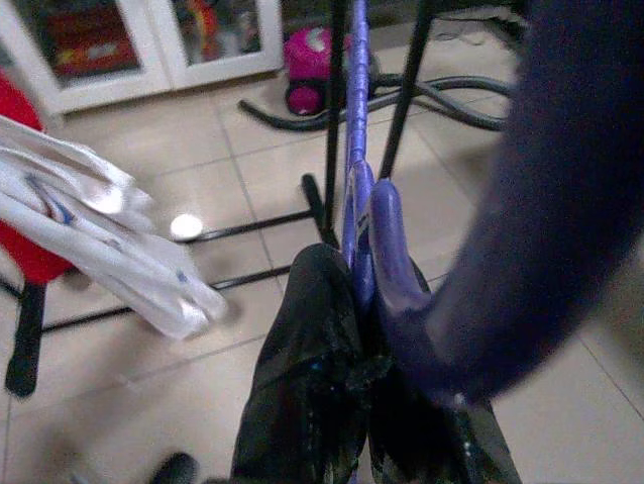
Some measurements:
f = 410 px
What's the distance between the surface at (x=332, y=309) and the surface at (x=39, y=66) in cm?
The direct distance between the surface at (x=332, y=309) and the surface at (x=39, y=66) works out to 136 centimetres.
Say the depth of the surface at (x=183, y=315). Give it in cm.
Judging by eye, the surface at (x=183, y=315) is 68 centimetres from the camera.
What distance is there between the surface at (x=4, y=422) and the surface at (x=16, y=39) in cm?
Measured point to point, the surface at (x=4, y=422) and the surface at (x=16, y=39) are 90 centimetres apart.
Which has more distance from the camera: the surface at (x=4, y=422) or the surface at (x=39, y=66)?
Depth comparison of the surface at (x=39, y=66) and the surface at (x=4, y=422): the farther is the surface at (x=39, y=66).
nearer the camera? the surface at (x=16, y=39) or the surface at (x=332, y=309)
Between the surface at (x=16, y=39) and the surface at (x=332, y=309), the one closer to the camera is the surface at (x=332, y=309).
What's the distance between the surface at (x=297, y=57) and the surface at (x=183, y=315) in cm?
The distance from the surface at (x=297, y=57) to the surface at (x=183, y=315) is 74 centimetres.
